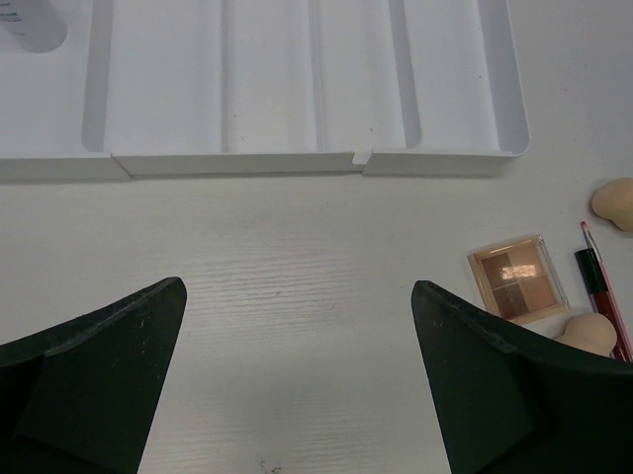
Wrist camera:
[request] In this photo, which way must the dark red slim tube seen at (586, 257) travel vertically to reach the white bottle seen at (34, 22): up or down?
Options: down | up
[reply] up
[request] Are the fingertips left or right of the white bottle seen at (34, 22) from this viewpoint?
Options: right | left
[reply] right
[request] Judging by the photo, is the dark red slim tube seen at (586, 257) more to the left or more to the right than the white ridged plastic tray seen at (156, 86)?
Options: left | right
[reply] right
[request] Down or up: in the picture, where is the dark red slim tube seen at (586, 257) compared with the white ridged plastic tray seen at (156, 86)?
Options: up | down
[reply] down
